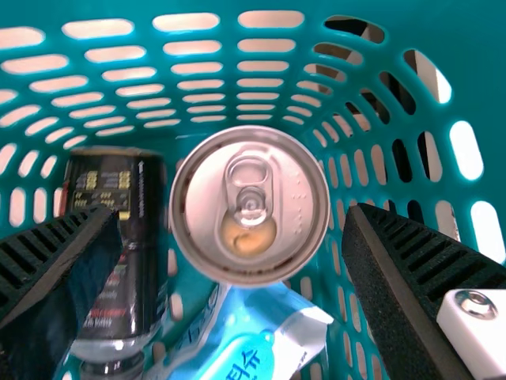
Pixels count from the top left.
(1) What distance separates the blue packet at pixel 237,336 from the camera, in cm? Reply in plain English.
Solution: The distance between the lens and the blue packet at pixel 237,336 is 20.0 cm.
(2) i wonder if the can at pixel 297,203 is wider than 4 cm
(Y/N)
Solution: Y
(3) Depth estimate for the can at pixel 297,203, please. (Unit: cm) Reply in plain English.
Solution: Relative to the camera, the can at pixel 297,203 sits at a depth of 10.9 cm.
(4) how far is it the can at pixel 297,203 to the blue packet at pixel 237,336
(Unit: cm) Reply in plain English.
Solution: As the crow flies, the can at pixel 297,203 to the blue packet at pixel 237,336 is 13.2 cm.
